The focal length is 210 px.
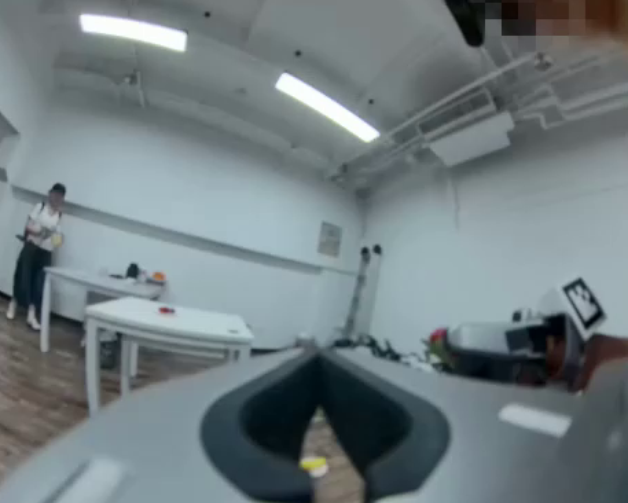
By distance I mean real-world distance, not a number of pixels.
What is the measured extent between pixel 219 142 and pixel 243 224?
1284 mm

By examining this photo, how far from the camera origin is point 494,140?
169.3 centimetres

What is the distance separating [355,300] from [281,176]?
2.38 metres

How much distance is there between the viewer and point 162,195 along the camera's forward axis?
2255 millimetres

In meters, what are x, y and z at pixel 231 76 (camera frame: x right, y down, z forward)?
(-1.015, -2.136, 1.972)

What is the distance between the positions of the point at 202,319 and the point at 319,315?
2.41 metres

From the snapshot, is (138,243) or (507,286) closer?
(507,286)

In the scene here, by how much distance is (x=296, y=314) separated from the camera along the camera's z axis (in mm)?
3173

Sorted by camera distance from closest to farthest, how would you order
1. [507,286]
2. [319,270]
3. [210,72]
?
[507,286], [210,72], [319,270]

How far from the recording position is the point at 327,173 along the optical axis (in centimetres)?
325.5

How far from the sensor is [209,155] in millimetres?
2570

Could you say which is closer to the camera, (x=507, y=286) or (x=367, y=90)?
(x=507, y=286)

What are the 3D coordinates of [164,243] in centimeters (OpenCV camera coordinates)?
(-191.7, -8.9, 232.7)

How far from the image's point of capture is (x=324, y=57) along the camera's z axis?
1.69m

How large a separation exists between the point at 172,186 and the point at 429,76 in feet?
10.89

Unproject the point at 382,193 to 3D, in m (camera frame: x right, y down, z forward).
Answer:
(1.263, -1.074, 3.616)

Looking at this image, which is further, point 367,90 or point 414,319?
point 414,319

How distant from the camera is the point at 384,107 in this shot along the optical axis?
2.22 meters

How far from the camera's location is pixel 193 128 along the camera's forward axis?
8.047 feet

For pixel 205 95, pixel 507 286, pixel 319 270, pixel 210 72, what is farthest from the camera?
pixel 319 270

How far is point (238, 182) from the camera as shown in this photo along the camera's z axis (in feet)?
9.07

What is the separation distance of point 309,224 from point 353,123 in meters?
1.70

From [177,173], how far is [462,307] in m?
3.89
